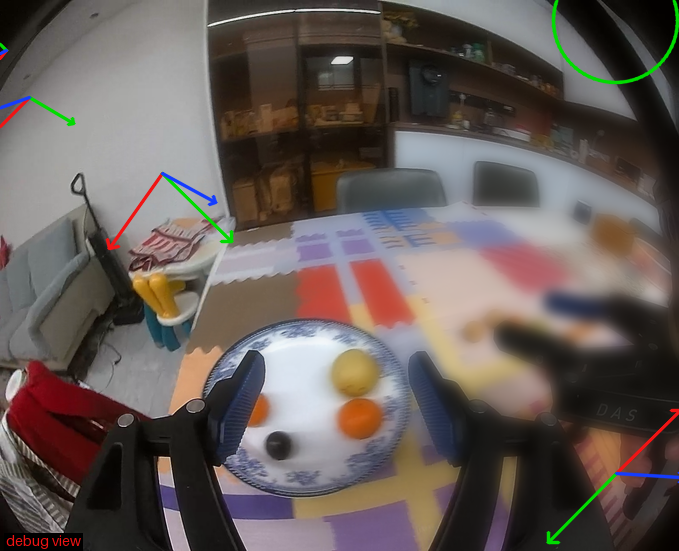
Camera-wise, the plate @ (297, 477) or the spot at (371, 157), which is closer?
the plate @ (297, 477)

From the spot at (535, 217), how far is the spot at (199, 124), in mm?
1719 mm

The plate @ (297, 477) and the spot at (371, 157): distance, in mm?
1472 mm

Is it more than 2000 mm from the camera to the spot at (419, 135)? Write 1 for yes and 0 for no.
0

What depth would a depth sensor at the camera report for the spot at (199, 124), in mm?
1145 mm

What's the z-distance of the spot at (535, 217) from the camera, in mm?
694 mm

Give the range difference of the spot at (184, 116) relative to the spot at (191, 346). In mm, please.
770 mm

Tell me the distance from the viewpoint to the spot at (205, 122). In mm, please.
1149 mm

